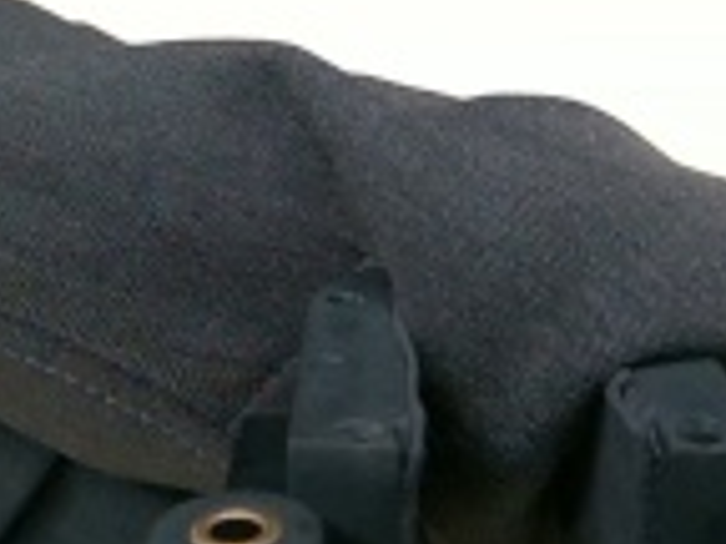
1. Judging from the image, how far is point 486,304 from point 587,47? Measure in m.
0.20 m.
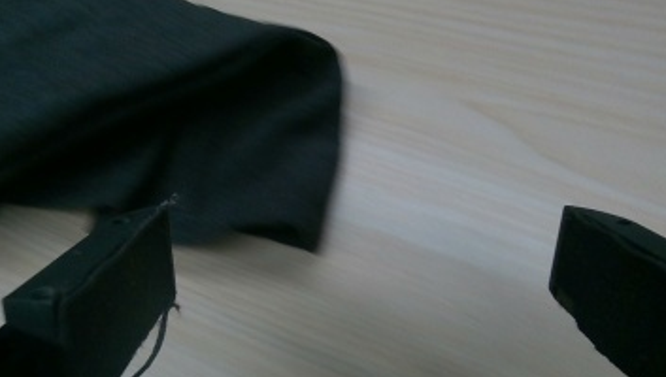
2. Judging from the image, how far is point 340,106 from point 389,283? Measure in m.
0.08 m.
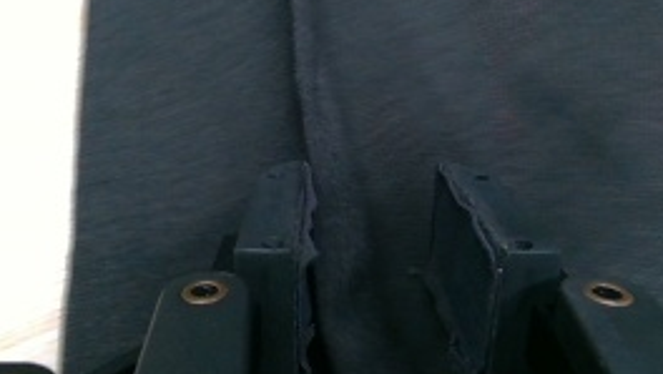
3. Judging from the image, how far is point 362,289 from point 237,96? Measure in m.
0.06 m.
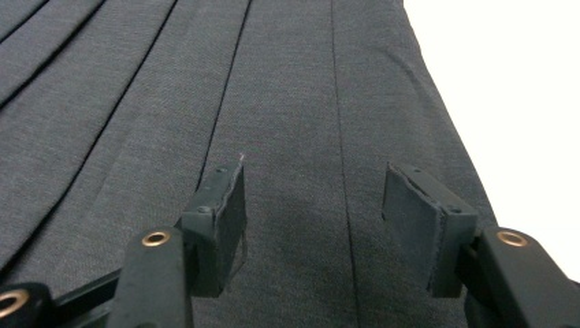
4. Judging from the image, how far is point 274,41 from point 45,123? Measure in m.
0.14 m.
